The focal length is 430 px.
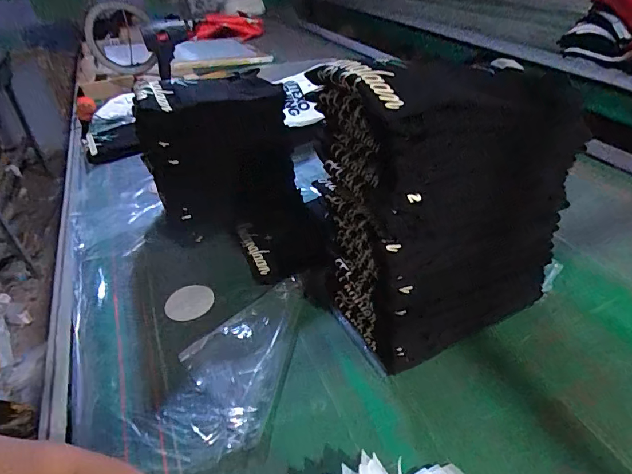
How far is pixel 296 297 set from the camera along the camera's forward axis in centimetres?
76.5

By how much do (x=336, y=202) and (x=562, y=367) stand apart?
391 millimetres

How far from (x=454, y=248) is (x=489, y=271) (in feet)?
0.293

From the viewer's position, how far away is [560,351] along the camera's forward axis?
624 mm

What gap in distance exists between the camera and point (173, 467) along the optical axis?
1.807ft

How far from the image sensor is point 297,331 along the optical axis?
709 mm

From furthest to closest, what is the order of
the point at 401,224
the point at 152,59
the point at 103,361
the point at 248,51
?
the point at 248,51 > the point at 152,59 > the point at 103,361 > the point at 401,224

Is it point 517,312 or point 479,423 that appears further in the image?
point 517,312

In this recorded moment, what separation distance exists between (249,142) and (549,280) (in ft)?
2.017

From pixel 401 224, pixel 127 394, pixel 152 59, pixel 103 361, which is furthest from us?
pixel 152 59

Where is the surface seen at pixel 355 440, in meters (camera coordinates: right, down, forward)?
(0.051, 0.264, 0.557)

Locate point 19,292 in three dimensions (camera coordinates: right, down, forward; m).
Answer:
(-1.658, 0.309, 2.398)

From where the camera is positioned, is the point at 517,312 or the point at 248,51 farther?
the point at 248,51

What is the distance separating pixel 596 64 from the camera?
187.8 centimetres

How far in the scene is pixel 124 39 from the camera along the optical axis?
89.89 inches

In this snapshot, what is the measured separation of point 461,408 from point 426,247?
225 mm

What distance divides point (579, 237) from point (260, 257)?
60.8cm

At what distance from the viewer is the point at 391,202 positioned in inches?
19.31

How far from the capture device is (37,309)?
243.4cm

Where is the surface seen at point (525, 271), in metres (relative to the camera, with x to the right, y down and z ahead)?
(0.304, 0.049, 0.623)

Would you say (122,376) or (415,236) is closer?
(415,236)

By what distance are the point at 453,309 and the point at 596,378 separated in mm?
212

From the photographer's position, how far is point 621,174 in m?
1.003
